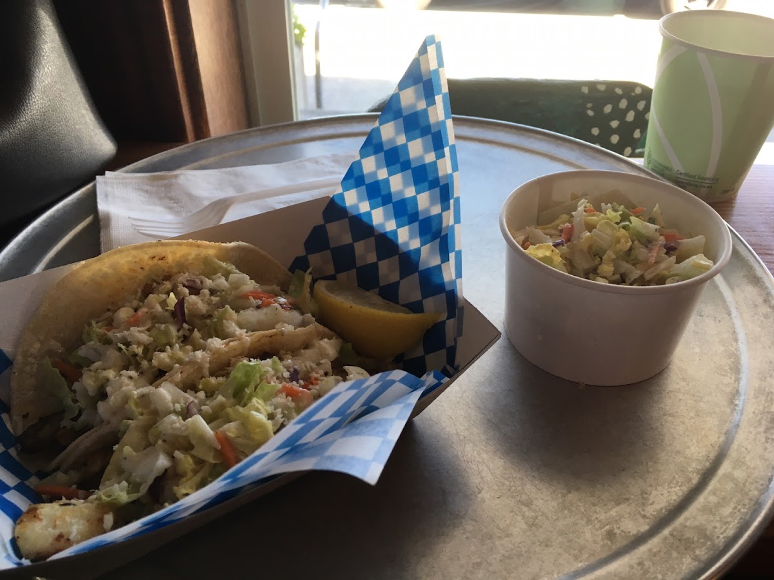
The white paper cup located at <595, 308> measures 103 mm across.
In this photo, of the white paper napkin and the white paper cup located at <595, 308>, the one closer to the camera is the white paper cup.
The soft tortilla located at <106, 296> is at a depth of 406 mm.
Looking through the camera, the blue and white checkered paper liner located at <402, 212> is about 398 mm away.
